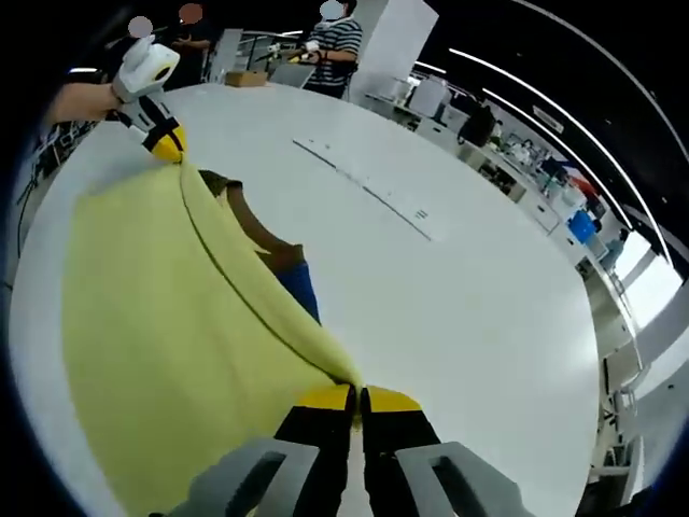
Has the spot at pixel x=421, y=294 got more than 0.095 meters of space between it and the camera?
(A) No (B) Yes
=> B
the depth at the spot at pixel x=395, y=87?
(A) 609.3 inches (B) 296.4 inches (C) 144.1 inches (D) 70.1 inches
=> D
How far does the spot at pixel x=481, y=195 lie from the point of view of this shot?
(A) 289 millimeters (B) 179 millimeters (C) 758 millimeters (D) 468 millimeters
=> D
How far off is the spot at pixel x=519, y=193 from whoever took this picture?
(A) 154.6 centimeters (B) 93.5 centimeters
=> A
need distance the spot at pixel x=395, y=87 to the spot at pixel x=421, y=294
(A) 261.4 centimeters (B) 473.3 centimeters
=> A
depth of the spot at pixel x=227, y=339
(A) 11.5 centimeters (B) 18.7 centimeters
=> A
